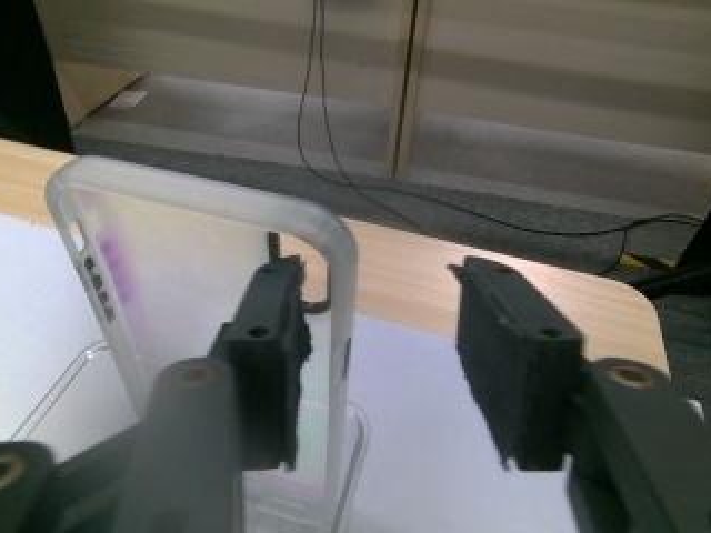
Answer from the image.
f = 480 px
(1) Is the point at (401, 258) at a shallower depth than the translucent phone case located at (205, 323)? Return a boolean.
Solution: False
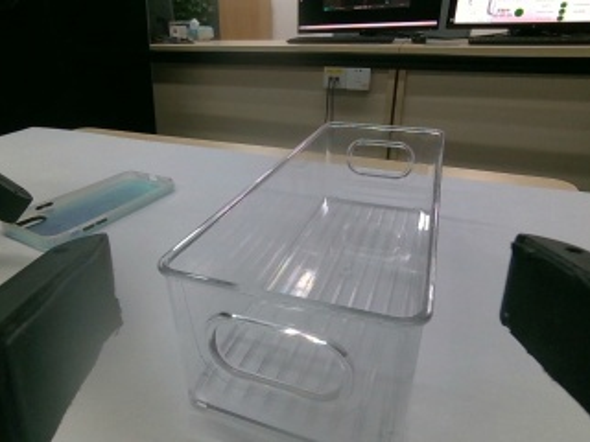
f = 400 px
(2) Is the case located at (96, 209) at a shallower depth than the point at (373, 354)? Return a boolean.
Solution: False
